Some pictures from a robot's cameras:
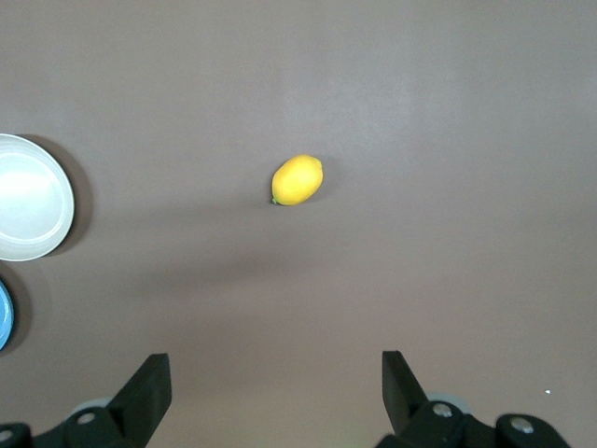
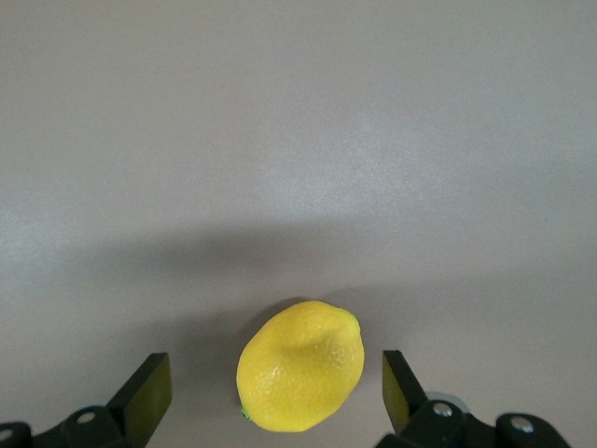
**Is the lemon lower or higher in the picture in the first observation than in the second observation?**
Higher

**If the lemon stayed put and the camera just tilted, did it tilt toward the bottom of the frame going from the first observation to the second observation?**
No

